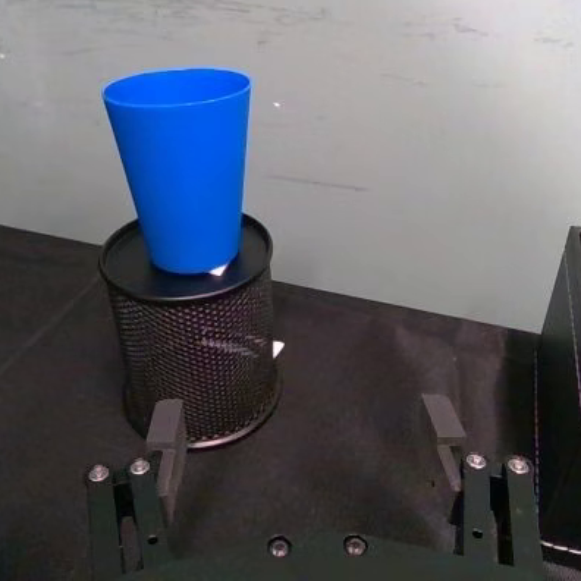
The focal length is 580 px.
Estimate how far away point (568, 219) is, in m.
0.586
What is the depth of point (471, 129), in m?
0.583
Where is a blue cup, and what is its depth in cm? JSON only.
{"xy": [178, 119], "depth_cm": 22.3}
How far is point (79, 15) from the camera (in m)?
0.707
